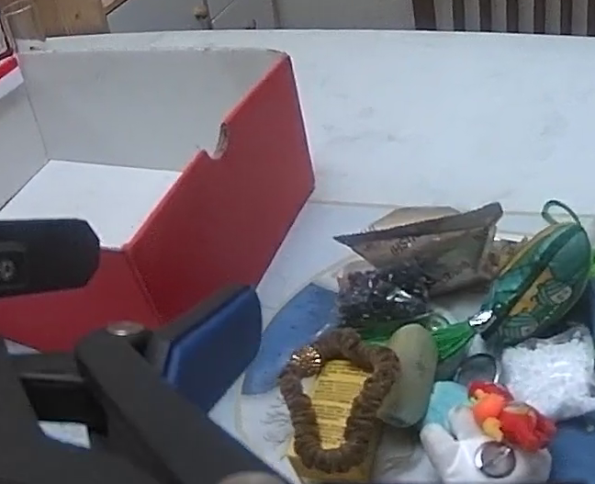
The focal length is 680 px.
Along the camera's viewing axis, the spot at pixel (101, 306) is 35.4 cm out.
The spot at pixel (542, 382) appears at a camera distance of 32.1 cm.
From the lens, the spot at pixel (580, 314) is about 35.4 cm away.
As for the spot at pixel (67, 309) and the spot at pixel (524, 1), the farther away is the spot at pixel (524, 1).
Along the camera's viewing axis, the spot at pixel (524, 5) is 123.4 cm out.
